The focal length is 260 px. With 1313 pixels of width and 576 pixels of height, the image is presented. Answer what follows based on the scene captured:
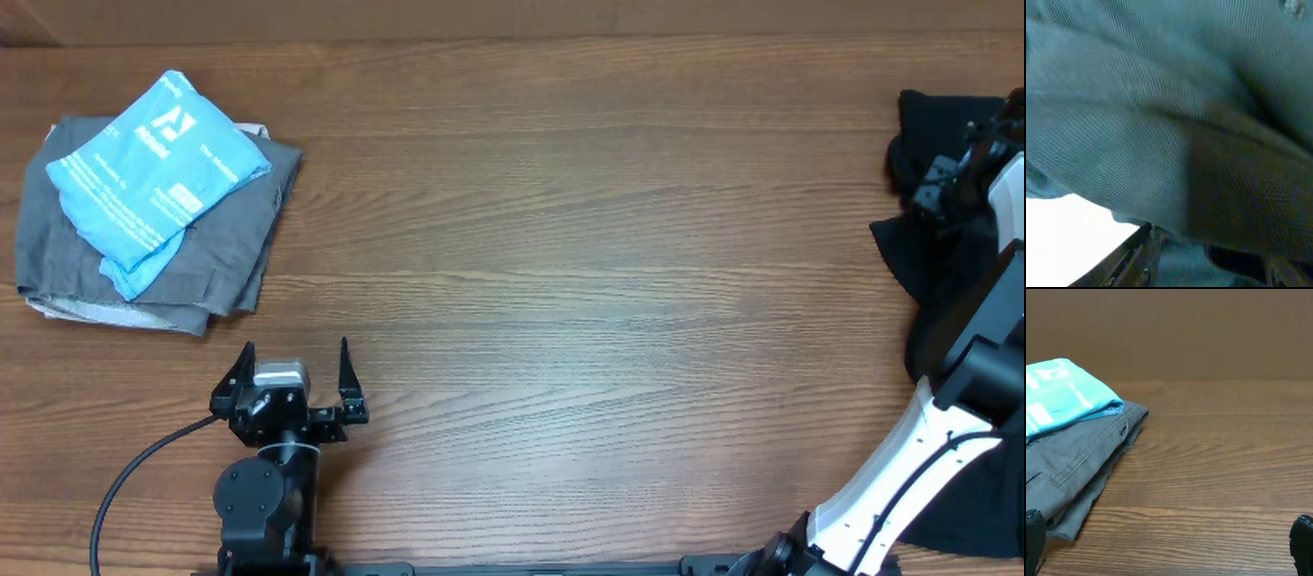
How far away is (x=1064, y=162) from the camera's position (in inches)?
3.42

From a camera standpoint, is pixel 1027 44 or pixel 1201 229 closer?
pixel 1201 229

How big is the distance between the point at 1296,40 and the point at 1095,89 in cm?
7.5

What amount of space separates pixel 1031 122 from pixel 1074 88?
1.7 cm

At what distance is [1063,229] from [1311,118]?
120mm

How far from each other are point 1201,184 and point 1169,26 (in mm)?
66

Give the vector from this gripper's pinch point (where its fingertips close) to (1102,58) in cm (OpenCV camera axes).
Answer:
(-3.9, -6.5, 0.5)

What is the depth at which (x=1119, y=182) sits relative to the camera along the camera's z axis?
0.085 m

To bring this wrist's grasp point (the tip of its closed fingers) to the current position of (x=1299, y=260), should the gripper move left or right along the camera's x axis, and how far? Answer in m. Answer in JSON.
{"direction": "right", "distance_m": 0.018}

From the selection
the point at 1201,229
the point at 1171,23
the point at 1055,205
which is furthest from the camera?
the point at 1055,205

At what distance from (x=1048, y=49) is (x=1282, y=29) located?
8.7 centimetres

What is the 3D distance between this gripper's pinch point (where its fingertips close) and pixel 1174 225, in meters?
0.020

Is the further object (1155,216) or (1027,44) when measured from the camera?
(1027,44)

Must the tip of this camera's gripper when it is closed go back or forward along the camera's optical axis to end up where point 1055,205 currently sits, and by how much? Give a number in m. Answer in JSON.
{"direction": "forward", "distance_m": 0.037}

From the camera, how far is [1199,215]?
0.079m

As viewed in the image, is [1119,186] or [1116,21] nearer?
[1119,186]

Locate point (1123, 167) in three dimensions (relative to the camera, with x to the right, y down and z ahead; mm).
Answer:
(-14, 8, 84)

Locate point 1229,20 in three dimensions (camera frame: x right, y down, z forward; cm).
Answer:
(2.2, -4.7, 9.5)

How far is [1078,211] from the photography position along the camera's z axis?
130mm

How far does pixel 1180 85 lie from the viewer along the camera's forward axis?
93 mm

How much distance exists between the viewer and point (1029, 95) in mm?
94

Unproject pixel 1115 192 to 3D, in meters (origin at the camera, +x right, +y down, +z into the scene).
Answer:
(-0.016, 0.015, 0.085)

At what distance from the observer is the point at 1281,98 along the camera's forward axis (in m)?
0.088

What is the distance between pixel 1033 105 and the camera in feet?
0.302

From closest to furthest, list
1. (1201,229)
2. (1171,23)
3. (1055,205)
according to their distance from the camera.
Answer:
(1201,229)
(1171,23)
(1055,205)

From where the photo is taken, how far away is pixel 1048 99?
92 millimetres

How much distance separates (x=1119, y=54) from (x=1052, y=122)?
3.4cm
